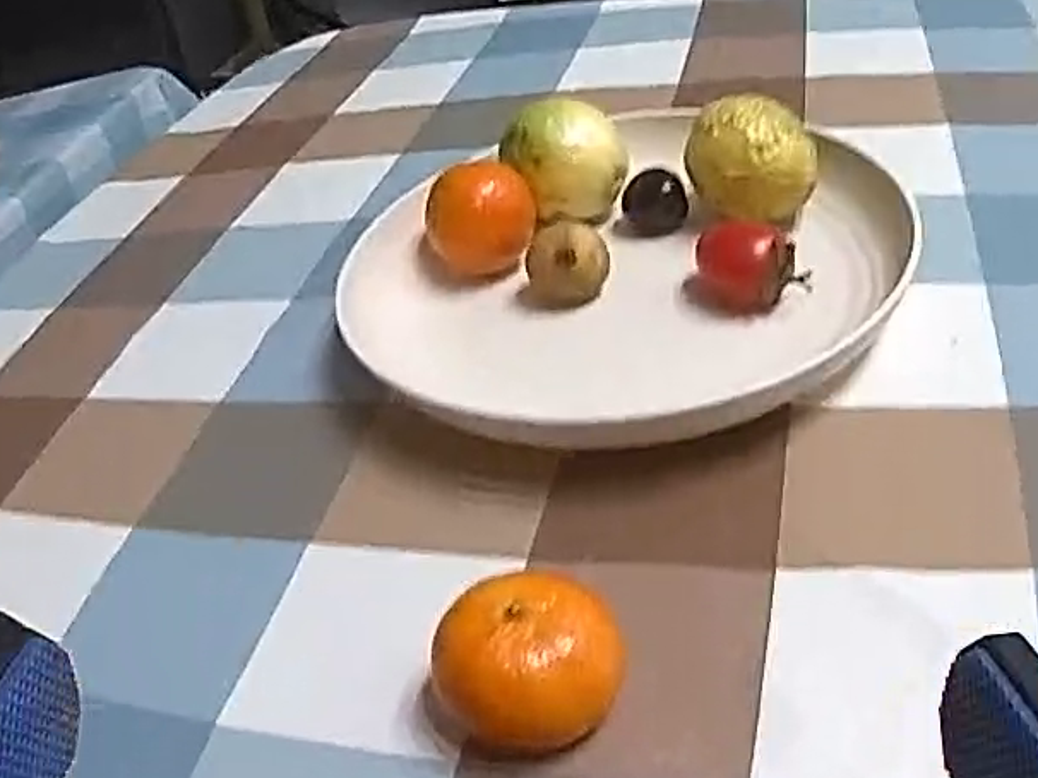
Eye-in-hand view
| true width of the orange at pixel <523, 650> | 1.6in. |
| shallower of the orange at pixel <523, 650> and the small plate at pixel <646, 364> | The orange. |
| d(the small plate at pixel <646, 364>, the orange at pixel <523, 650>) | 5.4in. |
